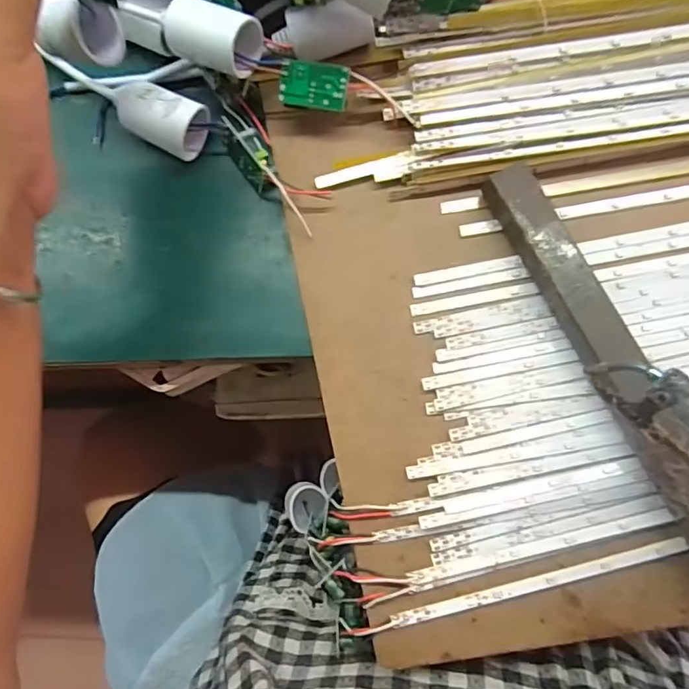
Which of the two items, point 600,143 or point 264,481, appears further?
point 264,481

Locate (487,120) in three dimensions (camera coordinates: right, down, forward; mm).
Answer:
(73, -115, 282)

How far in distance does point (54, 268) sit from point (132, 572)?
9.90 inches

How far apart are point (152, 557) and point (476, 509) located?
276 millimetres

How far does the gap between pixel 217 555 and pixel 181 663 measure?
0.077 m

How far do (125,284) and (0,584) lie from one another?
0.163 m

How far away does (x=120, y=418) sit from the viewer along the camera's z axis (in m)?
0.549

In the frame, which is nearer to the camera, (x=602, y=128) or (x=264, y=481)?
(x=602, y=128)

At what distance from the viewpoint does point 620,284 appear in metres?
0.271

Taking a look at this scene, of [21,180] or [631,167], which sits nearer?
[21,180]

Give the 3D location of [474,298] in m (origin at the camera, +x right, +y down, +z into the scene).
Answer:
(0.065, -0.023, 0.273)

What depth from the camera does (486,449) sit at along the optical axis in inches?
10.13

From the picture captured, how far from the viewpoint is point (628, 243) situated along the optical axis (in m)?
0.273

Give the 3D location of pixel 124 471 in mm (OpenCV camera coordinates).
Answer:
(-248, 143, 559)

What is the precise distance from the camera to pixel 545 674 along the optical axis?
0.877 feet

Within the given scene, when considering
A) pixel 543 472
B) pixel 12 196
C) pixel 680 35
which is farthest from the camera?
pixel 680 35

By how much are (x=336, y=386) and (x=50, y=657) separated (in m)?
0.499

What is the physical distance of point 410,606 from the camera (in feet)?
0.820

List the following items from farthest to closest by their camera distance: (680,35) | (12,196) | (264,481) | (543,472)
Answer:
(264,481) → (680,35) → (543,472) → (12,196)

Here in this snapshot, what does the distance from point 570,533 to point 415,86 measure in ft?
0.773

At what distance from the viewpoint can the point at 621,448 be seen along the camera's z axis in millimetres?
253

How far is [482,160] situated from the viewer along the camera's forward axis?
0.276m

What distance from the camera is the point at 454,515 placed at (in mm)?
249
